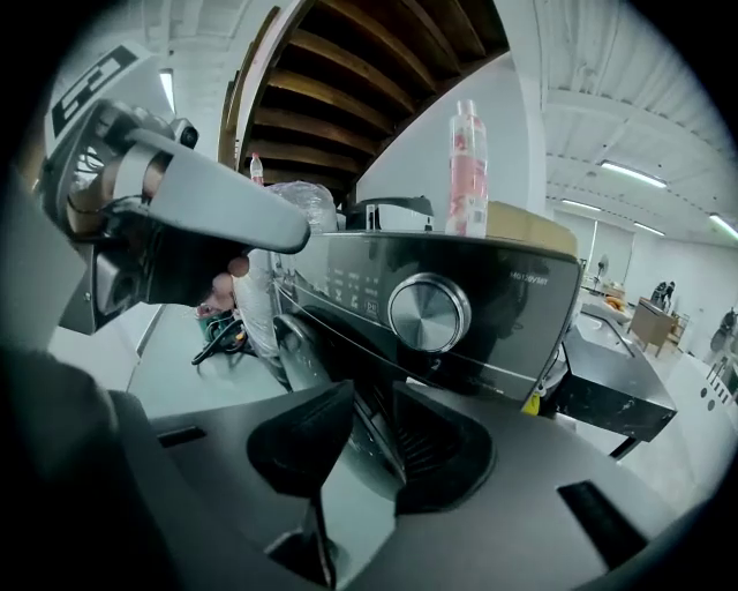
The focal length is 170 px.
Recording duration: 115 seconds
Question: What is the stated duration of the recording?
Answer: 115 seconds

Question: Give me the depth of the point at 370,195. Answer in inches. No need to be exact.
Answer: ~69 inches

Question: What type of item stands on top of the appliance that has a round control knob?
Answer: Clear plastic bottles

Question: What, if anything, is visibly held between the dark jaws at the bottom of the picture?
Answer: Nothing clearly visible

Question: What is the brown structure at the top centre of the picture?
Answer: A wooden staircase

